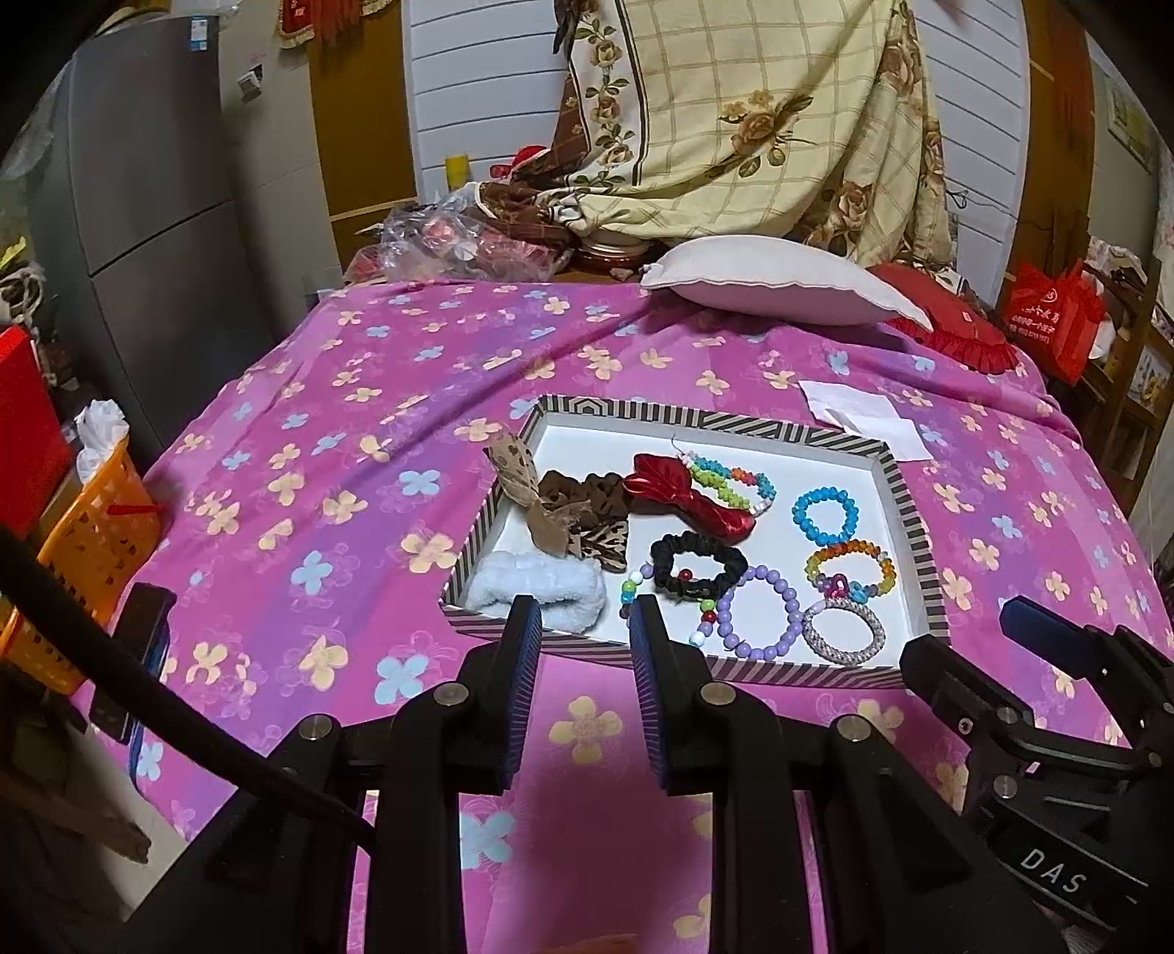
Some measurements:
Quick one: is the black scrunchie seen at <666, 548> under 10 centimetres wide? Yes
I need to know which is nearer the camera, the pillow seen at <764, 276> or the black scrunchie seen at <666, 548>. black scrunchie
